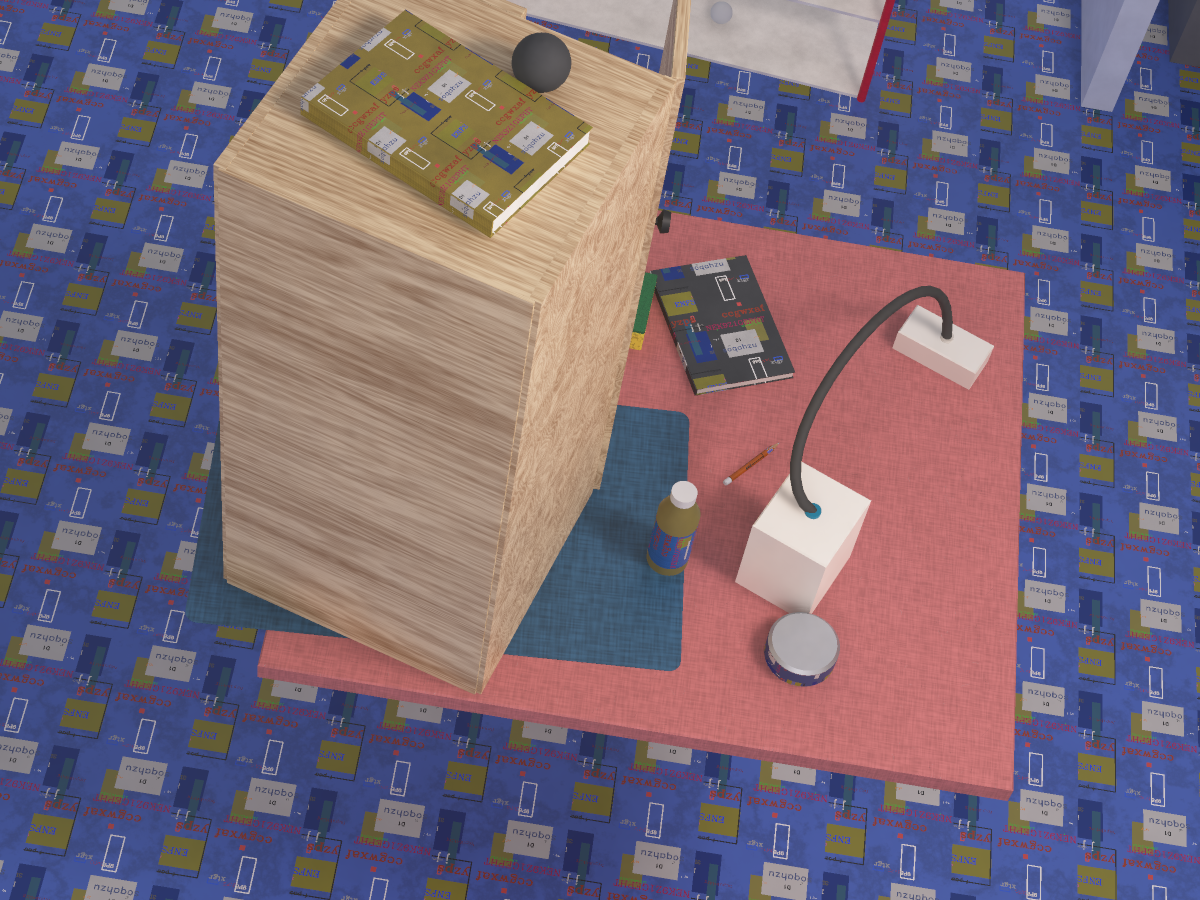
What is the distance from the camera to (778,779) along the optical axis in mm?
3650

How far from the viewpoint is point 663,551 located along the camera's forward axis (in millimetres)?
2793

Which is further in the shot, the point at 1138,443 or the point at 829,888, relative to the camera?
the point at 1138,443

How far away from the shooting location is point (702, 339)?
3.026m

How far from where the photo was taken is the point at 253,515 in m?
2.614

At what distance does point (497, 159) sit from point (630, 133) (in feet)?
0.476

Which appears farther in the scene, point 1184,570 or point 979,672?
point 1184,570

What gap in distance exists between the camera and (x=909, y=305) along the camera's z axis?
122.65 inches

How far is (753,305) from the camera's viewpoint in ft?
10.065

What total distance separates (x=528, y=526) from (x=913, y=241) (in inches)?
76.05

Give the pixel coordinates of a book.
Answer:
(721, 325)

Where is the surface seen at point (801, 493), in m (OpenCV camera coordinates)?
(0.232, 0.050, 2.737)

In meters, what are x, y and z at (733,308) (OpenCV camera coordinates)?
(0.172, -0.182, 3.061)

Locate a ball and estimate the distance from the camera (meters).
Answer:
[541,62], 2.226 meters

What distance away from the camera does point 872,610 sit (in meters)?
2.838

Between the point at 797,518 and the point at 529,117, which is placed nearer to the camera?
the point at 529,117

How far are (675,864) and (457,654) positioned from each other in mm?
1011

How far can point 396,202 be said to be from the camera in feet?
7.125

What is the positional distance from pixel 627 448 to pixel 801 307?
33.4cm
